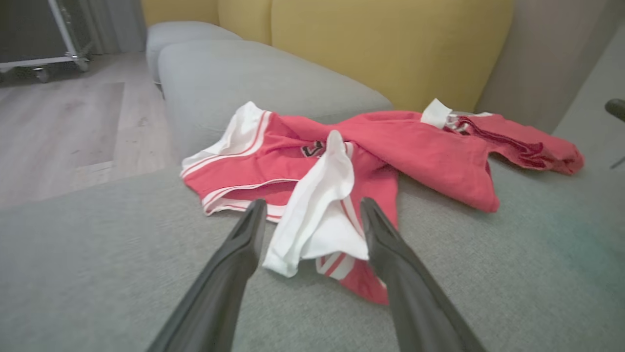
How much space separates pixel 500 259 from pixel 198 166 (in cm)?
31.0

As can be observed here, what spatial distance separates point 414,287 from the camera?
0.217ft

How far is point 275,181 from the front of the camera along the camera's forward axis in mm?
242

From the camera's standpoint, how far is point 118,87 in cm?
158.4

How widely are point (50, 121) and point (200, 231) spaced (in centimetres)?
161.0

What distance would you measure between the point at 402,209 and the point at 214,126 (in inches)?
15.71

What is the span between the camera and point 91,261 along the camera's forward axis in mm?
170

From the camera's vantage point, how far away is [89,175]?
32.65 inches

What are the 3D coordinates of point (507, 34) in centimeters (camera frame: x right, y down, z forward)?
(56.6, -44.7, 66.7)

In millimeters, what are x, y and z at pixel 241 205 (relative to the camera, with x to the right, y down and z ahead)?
(-66, 16, 220)

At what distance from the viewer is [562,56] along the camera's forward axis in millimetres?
611

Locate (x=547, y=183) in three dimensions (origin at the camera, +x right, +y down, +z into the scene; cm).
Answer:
(30.9, -0.5, 30.3)

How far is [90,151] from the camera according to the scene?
3.124ft

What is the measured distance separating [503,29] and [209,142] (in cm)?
83.6

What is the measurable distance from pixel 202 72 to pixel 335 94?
0.40 m

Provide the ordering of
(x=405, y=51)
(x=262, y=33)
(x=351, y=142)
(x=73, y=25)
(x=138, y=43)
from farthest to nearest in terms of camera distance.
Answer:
(x=138, y=43), (x=73, y=25), (x=262, y=33), (x=405, y=51), (x=351, y=142)

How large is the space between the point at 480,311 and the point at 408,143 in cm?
16.0

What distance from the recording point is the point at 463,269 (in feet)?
0.61

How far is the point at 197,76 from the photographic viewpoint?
666 mm

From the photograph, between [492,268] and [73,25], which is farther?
[73,25]

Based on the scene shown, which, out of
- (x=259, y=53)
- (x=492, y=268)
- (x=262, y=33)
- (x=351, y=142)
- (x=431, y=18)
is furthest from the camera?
(x=262, y=33)

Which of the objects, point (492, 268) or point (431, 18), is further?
point (431, 18)

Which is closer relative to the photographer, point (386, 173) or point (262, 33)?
point (386, 173)
